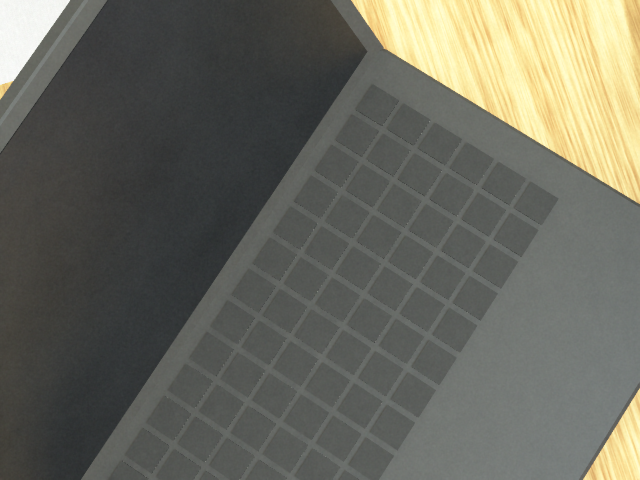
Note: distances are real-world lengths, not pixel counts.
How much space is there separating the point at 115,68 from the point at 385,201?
178mm

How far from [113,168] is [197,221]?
0.231ft

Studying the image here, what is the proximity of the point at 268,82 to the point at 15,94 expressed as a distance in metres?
0.14

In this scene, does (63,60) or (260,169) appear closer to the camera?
(63,60)

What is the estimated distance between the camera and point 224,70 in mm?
550

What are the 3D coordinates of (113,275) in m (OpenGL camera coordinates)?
(-0.093, -0.016, -0.553)

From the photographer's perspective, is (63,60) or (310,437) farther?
(310,437)

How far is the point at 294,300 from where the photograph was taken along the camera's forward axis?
618mm

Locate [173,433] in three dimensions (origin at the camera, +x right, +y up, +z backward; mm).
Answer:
(-72, -96, -611)

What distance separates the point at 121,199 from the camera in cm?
53.5

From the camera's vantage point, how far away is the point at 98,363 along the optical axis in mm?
573

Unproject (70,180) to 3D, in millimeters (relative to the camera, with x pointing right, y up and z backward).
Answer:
(-102, 24, -506)

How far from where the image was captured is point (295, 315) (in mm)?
617

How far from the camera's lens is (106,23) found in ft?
1.59

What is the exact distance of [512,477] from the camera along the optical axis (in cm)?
59.9

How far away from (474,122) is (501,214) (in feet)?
0.16

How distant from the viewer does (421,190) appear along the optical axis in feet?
2.04

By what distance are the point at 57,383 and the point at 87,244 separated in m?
0.07

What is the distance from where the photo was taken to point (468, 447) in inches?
23.71

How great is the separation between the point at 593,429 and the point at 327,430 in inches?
5.10
